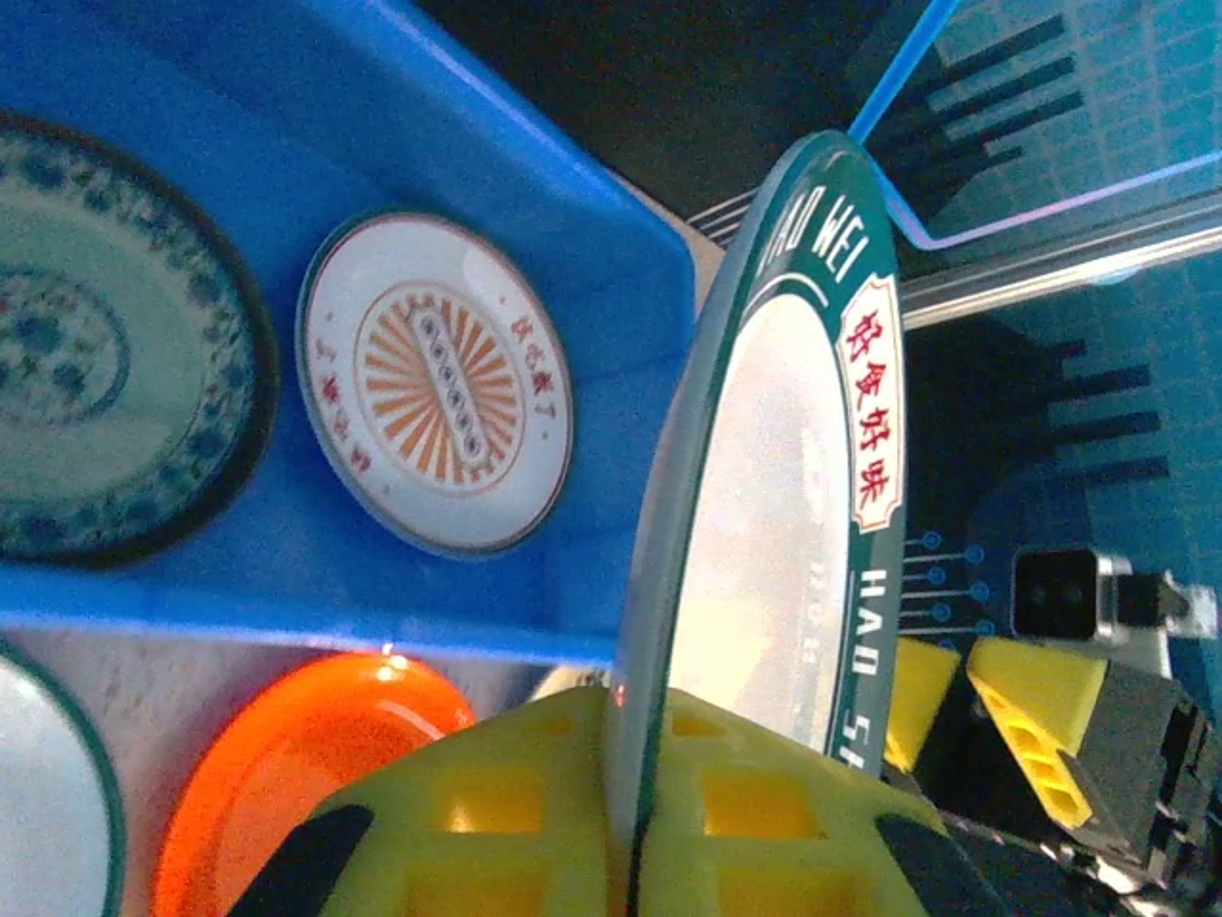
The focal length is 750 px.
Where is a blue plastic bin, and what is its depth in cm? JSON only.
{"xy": [298, 115], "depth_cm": 32.5}
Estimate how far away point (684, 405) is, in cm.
7.7
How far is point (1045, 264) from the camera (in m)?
0.720
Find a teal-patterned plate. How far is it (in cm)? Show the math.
Pixel: (138, 344)
Edge pixels: (139, 163), (139, 556)
Size in pixels = 556 - 163 = 393 px
Physical size ~ 14.0 cm
Depth = focal length * physical size / size in pixels = 750 * 14.0 / 393 = 26.7 cm
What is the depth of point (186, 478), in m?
0.273
